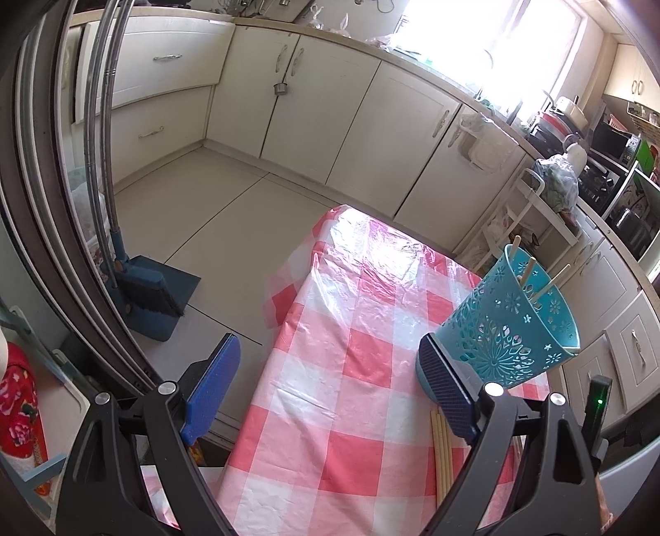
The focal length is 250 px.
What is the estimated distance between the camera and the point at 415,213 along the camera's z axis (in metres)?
1.156

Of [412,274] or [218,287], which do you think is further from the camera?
[218,287]

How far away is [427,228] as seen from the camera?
1.188 metres

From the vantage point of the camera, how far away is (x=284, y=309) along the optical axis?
380 mm

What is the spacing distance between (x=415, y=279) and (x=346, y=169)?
0.890m

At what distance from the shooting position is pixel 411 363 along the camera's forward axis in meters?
0.265

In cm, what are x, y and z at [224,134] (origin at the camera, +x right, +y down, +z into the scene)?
(-54.6, -70.4, 113.0)

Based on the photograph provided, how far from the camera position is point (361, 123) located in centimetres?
95.7

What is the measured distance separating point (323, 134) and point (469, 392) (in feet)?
3.806

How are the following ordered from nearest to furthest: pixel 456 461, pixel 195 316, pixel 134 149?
1. pixel 456 461
2. pixel 195 316
3. pixel 134 149

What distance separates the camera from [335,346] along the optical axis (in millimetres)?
245

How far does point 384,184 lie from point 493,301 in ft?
3.376

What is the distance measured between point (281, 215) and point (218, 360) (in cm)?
101.5

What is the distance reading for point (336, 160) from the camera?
1.104 metres

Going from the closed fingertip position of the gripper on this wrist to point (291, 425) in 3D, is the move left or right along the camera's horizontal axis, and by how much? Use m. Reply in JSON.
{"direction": "left", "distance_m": 0.029}

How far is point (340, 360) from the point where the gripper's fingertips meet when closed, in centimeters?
12.0

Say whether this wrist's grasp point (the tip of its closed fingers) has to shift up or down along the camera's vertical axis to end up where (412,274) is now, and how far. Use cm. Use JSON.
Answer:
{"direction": "up", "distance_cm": 2.5}

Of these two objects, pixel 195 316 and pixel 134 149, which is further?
pixel 134 149

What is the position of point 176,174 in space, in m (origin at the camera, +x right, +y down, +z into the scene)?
(-0.720, -0.444, 0.993)

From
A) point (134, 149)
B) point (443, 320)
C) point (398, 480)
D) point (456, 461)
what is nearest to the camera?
point (398, 480)

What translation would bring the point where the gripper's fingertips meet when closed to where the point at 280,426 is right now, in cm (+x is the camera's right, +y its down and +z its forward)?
(-3.8, 9.2, 4.2)

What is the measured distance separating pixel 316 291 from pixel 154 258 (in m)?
0.699

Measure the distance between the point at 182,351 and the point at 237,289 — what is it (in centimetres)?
26.6

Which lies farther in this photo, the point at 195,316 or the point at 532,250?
the point at 532,250

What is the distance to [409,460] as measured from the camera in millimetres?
182

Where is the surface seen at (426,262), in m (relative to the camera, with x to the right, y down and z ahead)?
(0.167, -0.010, 0.410)

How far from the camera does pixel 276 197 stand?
44.58 inches
